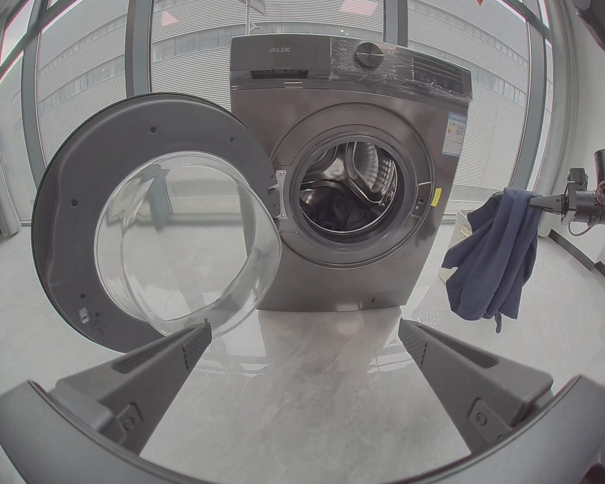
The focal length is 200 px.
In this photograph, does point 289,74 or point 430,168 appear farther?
point 430,168

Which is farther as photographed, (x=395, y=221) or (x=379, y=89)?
(x=395, y=221)

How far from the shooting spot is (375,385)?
0.520m

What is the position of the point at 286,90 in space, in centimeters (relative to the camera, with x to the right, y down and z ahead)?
(-3.2, -31.5, 34.9)

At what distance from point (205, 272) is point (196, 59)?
127.2 centimetres

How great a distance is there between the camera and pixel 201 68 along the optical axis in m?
0.828

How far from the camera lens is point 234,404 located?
0.465 m

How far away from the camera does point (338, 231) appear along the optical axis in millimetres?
639

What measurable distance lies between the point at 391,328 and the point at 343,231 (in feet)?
1.373

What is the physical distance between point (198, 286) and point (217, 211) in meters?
0.149

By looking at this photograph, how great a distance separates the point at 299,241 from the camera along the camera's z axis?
0.572 meters

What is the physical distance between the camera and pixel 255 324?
702 millimetres

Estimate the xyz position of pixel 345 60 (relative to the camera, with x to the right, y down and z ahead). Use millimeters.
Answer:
(89, -368, 308)

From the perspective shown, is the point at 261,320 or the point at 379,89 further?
the point at 261,320

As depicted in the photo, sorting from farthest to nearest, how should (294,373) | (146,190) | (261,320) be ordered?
1. (261,320)
2. (294,373)
3. (146,190)

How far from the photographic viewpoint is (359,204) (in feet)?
2.272

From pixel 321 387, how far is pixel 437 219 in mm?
605

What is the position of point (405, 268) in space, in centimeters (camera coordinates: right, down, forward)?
(34.9, 9.5, 63.5)

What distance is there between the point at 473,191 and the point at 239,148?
1906 millimetres

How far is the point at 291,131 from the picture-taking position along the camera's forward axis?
0.406 meters

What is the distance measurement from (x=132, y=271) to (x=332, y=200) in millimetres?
625

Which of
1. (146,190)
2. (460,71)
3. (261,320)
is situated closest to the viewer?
(146,190)

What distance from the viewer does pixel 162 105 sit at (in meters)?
0.186
